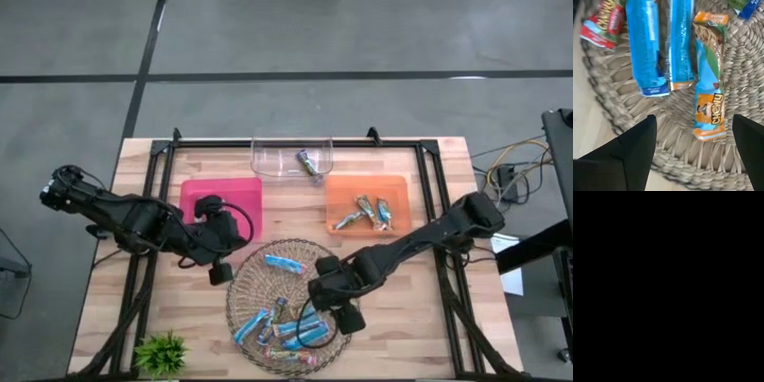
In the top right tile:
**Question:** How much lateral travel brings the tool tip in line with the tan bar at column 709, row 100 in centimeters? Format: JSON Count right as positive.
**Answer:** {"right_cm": 1.7}

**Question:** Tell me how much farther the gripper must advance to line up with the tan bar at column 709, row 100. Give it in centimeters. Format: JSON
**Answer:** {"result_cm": 6.5}

